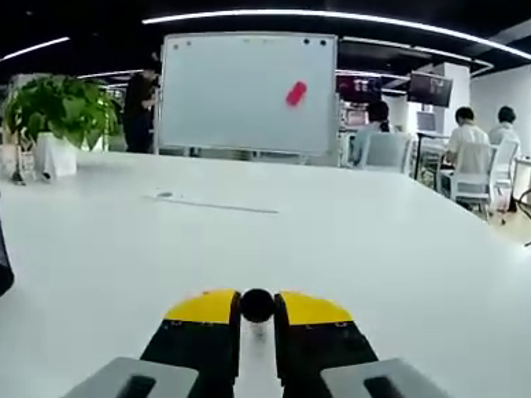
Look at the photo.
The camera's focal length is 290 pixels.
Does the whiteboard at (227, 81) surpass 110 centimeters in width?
no
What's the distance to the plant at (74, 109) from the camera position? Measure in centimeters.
about 65.8 centimeters
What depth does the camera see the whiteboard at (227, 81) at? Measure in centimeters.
about 140.9 centimeters
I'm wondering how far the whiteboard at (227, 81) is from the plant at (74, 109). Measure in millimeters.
about 872 millimeters
